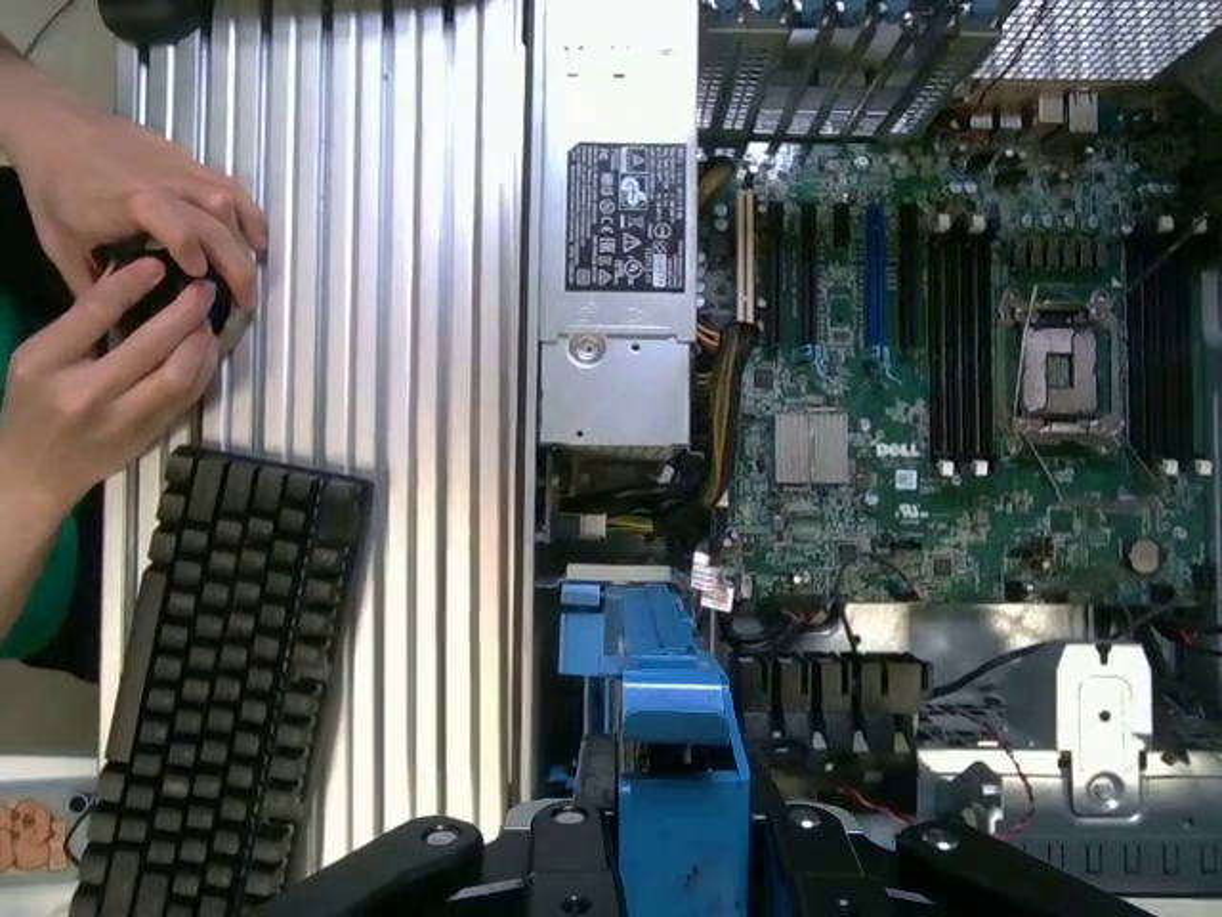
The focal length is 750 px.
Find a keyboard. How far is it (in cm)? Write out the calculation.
Position in the image: (230, 671)
Opposite edges: (123, 677), (318, 718)
Size in the image = √((318 - 123)² + (718 - 677)²) = 199 px
Physical size ≈ 11.7 cm
Distance = focal length · physical size / size in the image = 750 · 11.7 / 199 = 44.1 cm
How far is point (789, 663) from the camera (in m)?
0.377
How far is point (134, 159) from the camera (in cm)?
44.2
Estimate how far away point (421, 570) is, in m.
0.478
